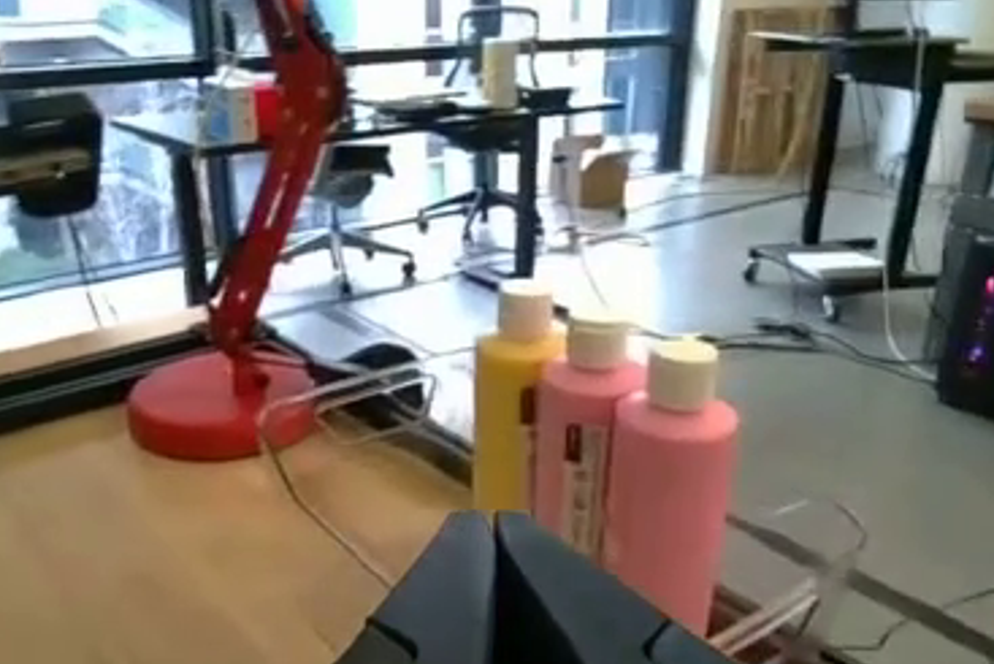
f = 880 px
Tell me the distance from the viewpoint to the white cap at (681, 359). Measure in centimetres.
approx. 34.5cm
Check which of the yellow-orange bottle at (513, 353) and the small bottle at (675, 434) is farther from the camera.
the yellow-orange bottle
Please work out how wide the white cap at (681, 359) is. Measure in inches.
approx. 1.0in
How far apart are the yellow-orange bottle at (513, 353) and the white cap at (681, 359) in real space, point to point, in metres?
approx. 0.098m
